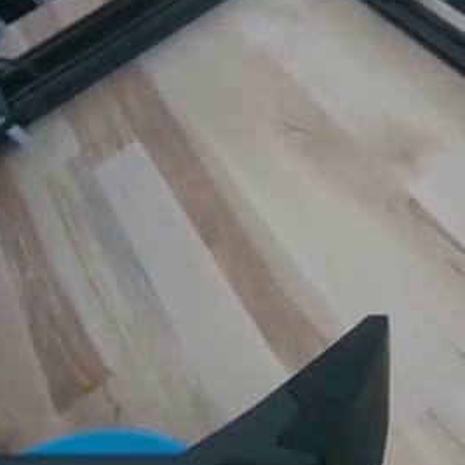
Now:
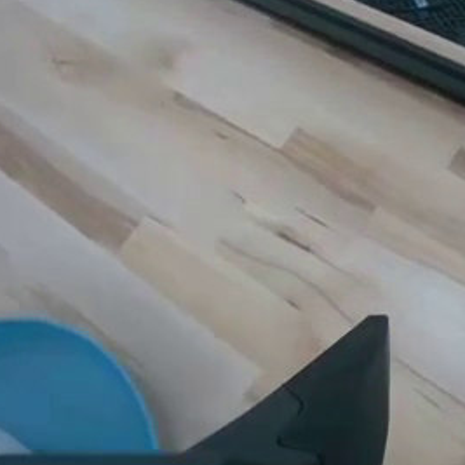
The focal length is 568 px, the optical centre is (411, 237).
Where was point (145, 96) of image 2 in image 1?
[374, 192]
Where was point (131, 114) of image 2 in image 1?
[354, 208]
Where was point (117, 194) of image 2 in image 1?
[316, 303]
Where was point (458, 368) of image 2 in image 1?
out of view
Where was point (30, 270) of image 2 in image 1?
[196, 366]
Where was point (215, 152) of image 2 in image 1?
[444, 287]
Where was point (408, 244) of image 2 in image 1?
out of view
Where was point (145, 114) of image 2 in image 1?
[370, 213]
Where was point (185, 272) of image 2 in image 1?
hidden
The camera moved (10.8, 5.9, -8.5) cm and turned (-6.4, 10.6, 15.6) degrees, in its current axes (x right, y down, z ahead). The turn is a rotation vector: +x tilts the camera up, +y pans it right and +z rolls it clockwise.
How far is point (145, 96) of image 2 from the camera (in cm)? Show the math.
In image 1: (374, 192)
Lens distortion: small
Without the rotation = (374, 192) rotated by (6.4, -10.6, -15.6) degrees = (246, 152)
Parallax in x = 246 - 145 = 101 px
Pixels from centre = 246 - 411 = -165 px
Depth = (focal length * move right - pixels from centre * move ahead) / parallax = (568 * 10.8 - (-165) * (-8.5)) / 101 = (6134.4 - 1402.5) / 101 = 4731.9 / 101 = 46.9 cm
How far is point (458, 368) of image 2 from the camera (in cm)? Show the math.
In image 1: out of view, so can't triangulate
Estimated depth: about 34.2 cm
